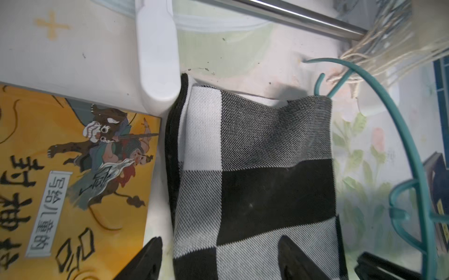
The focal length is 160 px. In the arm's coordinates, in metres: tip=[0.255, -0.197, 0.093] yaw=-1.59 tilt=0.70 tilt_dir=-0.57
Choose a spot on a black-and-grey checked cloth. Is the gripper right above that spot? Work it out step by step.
Black-and-grey checked cloth: at (248, 154)
Spot straight below the gripper: (194, 213)
Offset right in the image: about 0.060 m
Offset up in the image: about 0.054 m
Image right, in the arm's axes = (cos(yaw), sin(yaw)) = (cos(-1.59), sin(-1.59)) = (-0.019, -1.000)
Image up, in the arm's axes = (-sin(yaw), cos(yaw)) = (1.000, -0.019)
Move = offset right * image right + offset up * image up = 0.060 * (-0.019, -1.000) + 0.054 * (1.000, -0.019) = (0.053, -0.061) m
Target = tip + move = (0.255, -0.197) + (0.053, -0.061) = (0.308, -0.258) m
Distance to move = sqrt(0.053^2 + (-0.061)^2) = 0.081 m
Lined up (within 0.02 m)? 0.081 >= 0.02, so no
